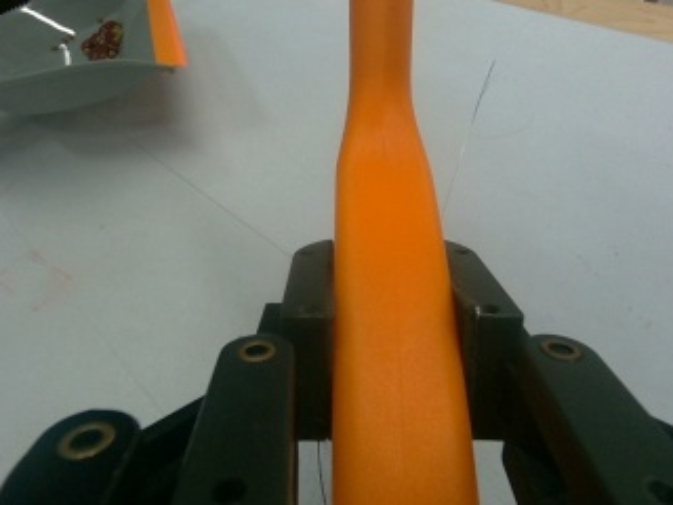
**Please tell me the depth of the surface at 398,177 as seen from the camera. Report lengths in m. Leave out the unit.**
0.104

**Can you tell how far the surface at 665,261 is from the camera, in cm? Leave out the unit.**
20.7

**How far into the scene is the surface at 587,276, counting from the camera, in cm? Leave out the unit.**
20.7

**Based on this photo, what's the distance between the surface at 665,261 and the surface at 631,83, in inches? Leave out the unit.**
5.9

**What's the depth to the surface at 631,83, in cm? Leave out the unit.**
29.3

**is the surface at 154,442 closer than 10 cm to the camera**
yes

